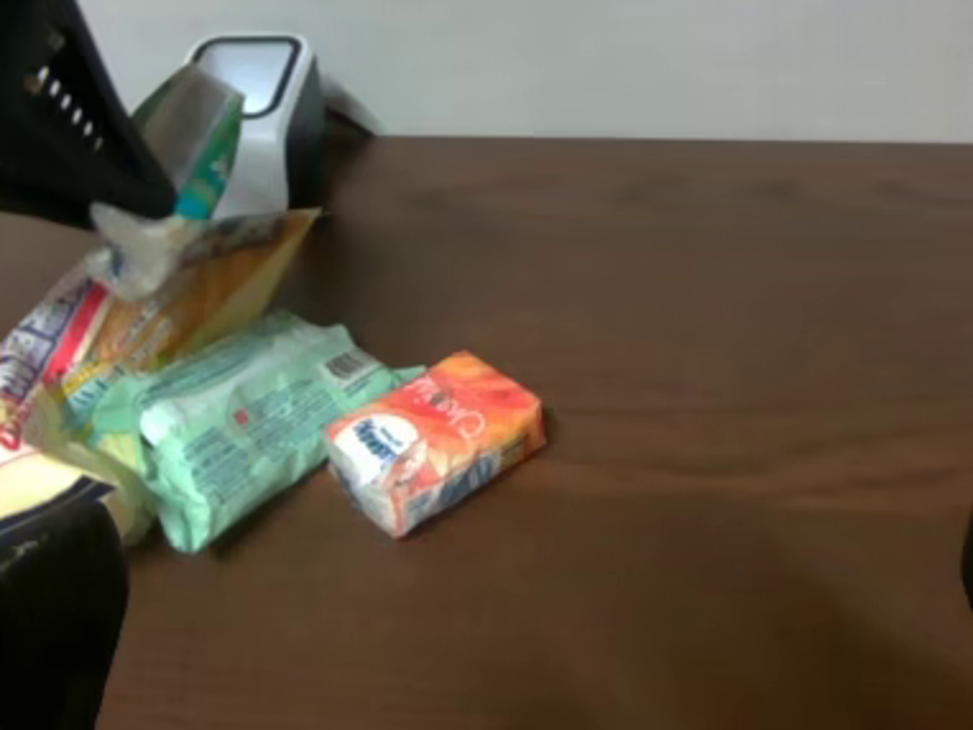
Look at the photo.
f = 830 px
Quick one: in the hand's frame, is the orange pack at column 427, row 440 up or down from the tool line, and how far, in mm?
Down 110 mm.

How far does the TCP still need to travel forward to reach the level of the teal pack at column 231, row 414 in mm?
About 184 mm.

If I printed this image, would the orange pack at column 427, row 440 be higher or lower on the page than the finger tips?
Higher.

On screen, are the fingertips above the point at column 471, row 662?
Yes.

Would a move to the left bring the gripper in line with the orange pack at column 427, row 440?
Yes.

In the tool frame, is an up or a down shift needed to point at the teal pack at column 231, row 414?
Down.

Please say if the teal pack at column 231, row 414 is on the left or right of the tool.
Left.

